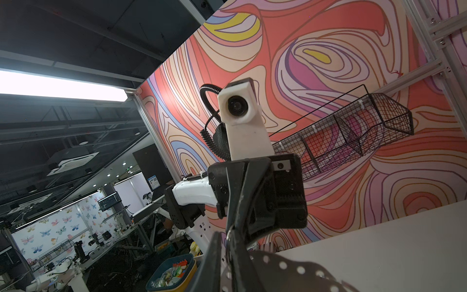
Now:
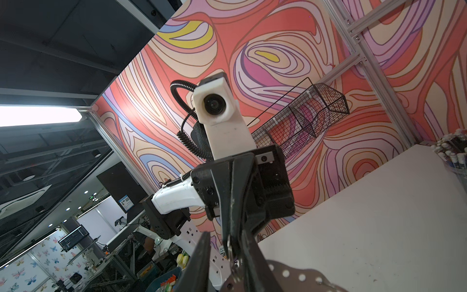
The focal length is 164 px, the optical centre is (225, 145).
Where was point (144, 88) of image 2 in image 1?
[184, 78]
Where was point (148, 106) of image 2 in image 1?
[185, 95]
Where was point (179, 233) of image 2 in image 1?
[192, 226]
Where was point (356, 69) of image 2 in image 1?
[432, 81]
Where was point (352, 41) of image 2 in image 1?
[433, 45]
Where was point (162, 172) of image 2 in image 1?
[189, 160]
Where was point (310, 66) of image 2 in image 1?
[369, 72]
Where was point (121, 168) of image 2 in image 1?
[154, 150]
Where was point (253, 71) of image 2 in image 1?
[297, 71]
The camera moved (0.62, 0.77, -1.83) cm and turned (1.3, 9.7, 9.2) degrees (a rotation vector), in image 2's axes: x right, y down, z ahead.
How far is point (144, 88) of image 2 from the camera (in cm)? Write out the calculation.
In image 1: (184, 78)
Lens distortion: small
Without the rotation = (184, 78) rotated by (-1.3, -9.7, -9.2) degrees = (143, 88)
Disparity in x = 143 − 144 = -1 px, too small to triangulate
Estimated depth ≈ 72.9 cm
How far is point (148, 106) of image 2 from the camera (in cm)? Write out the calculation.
In image 1: (185, 95)
Lens distortion: small
Without the rotation = (185, 95) rotated by (-1.3, -9.7, -9.2) degrees = (147, 106)
Disparity in x = 147 − 148 = -1 px, too small to triangulate
Estimated depth ≈ 74.2 cm
